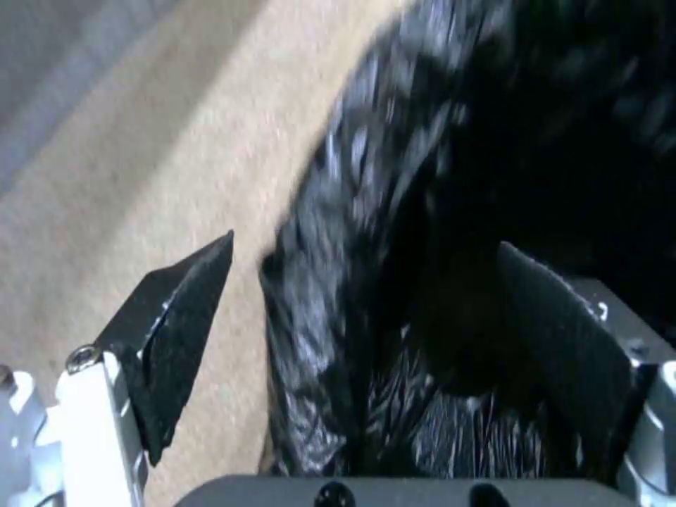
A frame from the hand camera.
What distance is the spot at 25,205 from the camera at (cm)? 36.3 cm.
Depth reading at the spot at 242,226 (cm)? 37.7 cm.
What distance separates the spot at 82,29 from the camera (cm)? 38.5 cm.
What's the depth to the spot at 248,110 (cm)? 43.0 cm.
What's the distance from my viewpoint to the spot at 122,192 (cm)? 37.8 cm.
